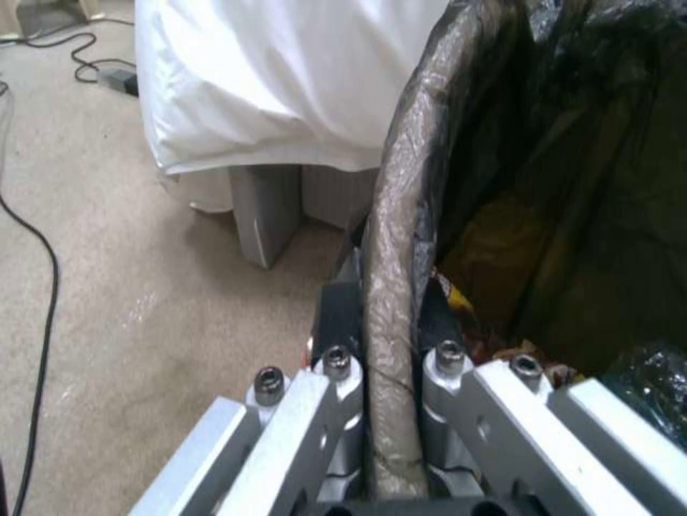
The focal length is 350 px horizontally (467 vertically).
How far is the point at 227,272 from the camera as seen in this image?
2.053 feet

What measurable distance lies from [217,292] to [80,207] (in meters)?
0.362

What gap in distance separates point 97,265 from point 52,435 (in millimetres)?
247

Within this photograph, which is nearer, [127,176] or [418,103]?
[418,103]

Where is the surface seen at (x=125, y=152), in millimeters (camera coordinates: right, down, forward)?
(-524, -197, 834)

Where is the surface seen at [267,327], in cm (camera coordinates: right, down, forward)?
(-12.1, 7.9, 56.0)

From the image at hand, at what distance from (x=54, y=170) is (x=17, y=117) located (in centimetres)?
26.4

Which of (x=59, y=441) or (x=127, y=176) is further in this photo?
(x=127, y=176)

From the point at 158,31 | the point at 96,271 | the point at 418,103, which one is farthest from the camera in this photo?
the point at 96,271

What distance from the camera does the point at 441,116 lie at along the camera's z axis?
0.129m

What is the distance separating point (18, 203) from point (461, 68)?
0.904m

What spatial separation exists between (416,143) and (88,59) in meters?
1.443

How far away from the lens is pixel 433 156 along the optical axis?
125mm

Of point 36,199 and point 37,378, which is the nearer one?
point 37,378

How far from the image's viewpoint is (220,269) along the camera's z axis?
62.7cm

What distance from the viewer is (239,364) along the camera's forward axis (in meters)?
0.518

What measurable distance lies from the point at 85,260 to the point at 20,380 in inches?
7.52

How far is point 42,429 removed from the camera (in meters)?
0.446

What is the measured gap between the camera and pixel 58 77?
1.058 m

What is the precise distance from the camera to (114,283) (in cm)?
59.5

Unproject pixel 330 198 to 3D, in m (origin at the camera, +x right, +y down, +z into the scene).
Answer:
(-0.024, -0.088, 0.649)

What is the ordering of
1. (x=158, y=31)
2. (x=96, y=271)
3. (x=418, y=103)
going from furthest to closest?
(x=96, y=271) > (x=158, y=31) > (x=418, y=103)

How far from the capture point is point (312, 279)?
2.042 feet
